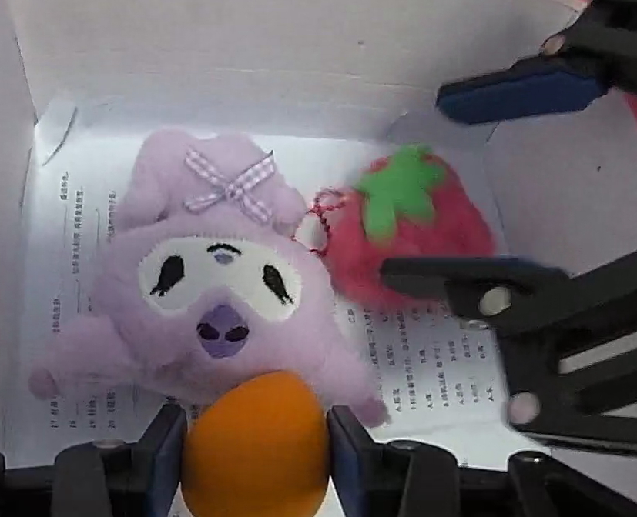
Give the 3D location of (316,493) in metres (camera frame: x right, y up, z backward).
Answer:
(0.001, -0.056, -0.130)

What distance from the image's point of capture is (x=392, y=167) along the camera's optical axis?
8.17 inches

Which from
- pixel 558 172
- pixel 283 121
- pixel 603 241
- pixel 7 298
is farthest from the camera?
pixel 283 121

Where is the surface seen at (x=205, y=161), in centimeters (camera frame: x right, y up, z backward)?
(-3.8, 3.3, -18.9)

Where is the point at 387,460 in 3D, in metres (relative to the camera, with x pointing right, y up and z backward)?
(0.015, -0.041, -0.113)

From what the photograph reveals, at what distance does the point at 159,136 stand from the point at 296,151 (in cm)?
6.0

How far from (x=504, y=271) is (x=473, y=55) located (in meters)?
0.11

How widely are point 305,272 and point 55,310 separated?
0.289 feet

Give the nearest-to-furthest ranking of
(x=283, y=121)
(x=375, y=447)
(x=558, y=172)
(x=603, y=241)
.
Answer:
(x=375, y=447)
(x=603, y=241)
(x=558, y=172)
(x=283, y=121)

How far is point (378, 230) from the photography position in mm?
192

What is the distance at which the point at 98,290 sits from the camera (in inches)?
6.43

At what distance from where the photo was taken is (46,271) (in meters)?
0.19

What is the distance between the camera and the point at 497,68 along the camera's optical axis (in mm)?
210

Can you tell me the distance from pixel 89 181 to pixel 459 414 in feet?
0.55

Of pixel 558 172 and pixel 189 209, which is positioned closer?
pixel 189 209

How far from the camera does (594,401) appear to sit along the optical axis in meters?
0.10

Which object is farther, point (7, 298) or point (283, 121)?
point (283, 121)

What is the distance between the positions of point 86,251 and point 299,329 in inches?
3.42

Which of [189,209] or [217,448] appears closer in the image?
[217,448]

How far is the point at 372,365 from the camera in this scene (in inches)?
8.11

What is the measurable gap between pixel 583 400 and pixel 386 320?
0.371 ft

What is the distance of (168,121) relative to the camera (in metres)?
0.22

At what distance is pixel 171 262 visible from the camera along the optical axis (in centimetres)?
16.5
